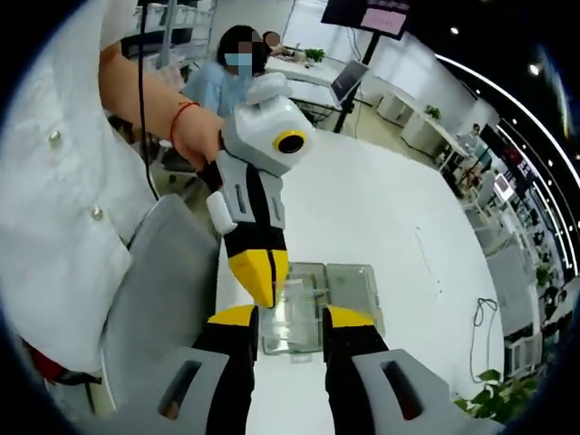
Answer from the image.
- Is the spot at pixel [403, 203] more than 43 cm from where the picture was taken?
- yes
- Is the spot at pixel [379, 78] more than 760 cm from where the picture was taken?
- no
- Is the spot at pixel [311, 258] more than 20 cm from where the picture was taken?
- yes
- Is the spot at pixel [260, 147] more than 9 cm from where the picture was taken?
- yes
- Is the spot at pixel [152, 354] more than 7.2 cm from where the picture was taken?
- yes
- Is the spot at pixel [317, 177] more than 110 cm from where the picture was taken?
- no
